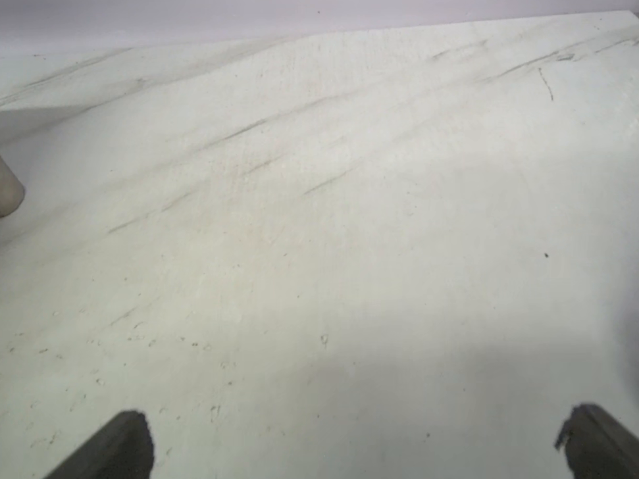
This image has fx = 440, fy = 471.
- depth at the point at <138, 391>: 19.0 cm.
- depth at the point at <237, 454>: 17.2 cm.
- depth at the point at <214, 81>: 32.3 cm.
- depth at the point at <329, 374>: 18.5 cm.
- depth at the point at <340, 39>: 34.3 cm.
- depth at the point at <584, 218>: 21.6 cm.
